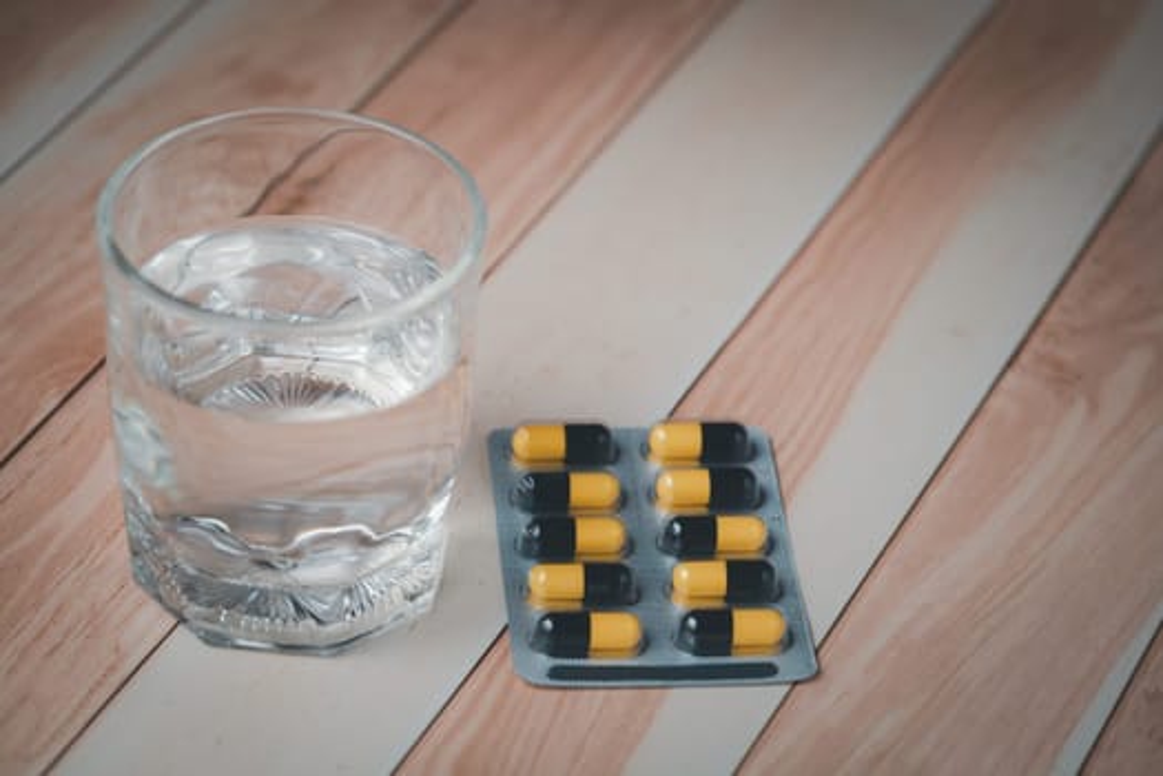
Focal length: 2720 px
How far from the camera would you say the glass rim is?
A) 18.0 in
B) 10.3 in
A)
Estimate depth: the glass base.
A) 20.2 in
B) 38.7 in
A)
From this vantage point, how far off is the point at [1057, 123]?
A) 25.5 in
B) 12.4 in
A)
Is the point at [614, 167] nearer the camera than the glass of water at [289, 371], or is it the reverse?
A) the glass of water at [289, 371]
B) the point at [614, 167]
A)
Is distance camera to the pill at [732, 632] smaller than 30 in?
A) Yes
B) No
A)
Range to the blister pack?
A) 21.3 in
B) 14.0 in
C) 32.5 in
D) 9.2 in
A)
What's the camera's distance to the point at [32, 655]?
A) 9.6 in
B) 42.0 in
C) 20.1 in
C)
